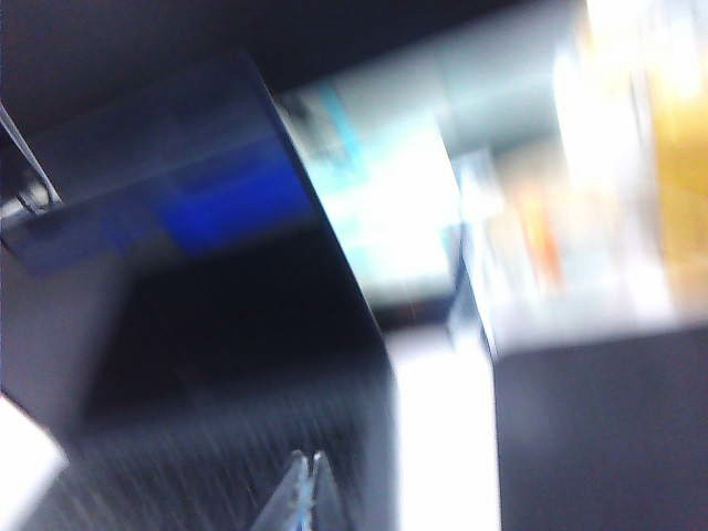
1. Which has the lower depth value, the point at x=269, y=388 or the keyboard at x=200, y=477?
The keyboard at x=200, y=477
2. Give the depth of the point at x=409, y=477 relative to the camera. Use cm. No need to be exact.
34 centimetres
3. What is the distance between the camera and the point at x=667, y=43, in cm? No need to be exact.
42 centimetres
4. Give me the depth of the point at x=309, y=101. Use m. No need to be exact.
0.45 metres
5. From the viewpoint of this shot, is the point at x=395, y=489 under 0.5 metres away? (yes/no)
Yes
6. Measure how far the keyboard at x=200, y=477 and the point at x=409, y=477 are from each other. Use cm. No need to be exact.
16 centimetres
